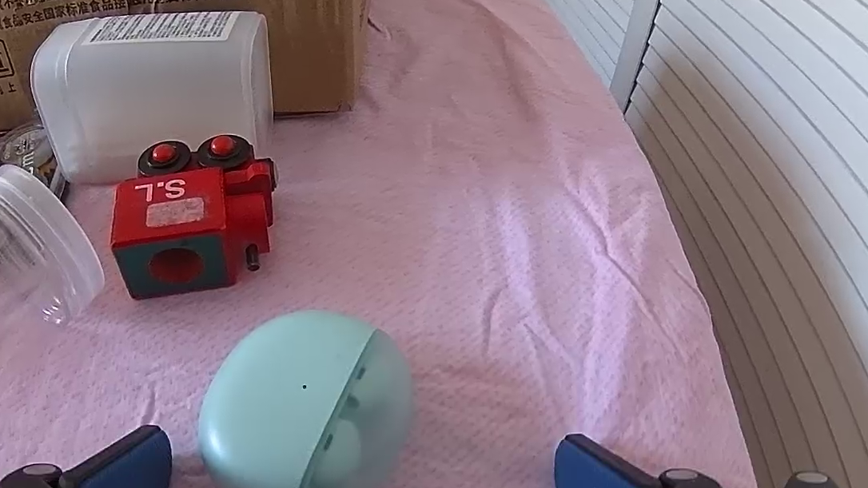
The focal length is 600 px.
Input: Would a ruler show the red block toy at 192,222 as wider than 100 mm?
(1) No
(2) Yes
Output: (1) No
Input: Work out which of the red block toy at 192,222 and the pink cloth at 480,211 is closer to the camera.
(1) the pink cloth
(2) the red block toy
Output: (2) the red block toy
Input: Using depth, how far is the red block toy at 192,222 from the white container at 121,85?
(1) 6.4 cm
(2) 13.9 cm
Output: (1) 6.4 cm
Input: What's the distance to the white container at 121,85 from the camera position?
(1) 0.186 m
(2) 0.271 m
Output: (1) 0.186 m
